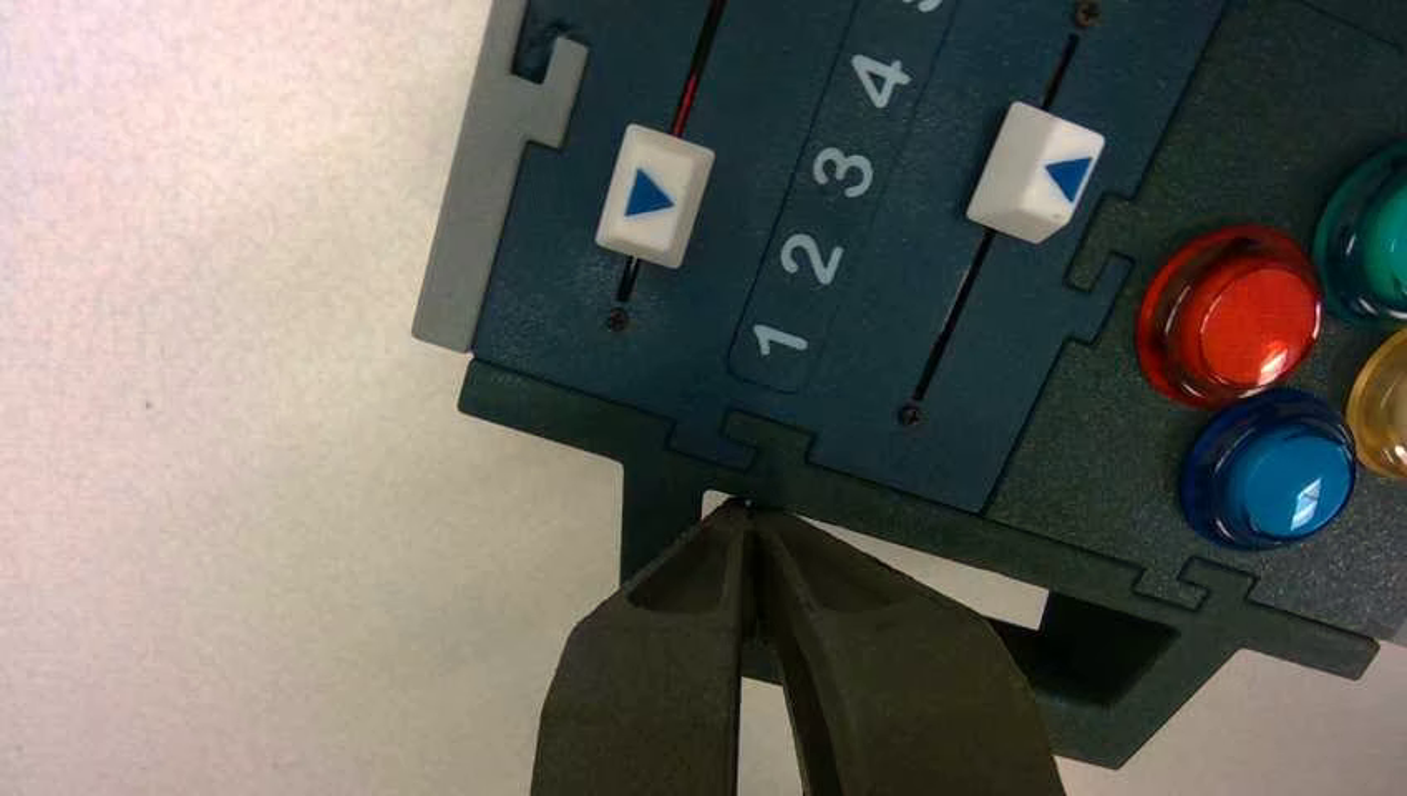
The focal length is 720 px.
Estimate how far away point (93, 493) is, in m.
0.213
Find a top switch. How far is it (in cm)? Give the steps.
Position in the image: (1047, 150)
Opposite edges: (989, 157), (1081, 196)
Size in the image = √((1081 - 989)² + (196 - 157)²) = 100 px
Actual size ≈ 1.5 cm
Distance = focal length × actual size / size in the image = 720 × 1.5 / 100 = 10.8 cm
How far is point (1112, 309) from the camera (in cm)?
12.9
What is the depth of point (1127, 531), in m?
0.142
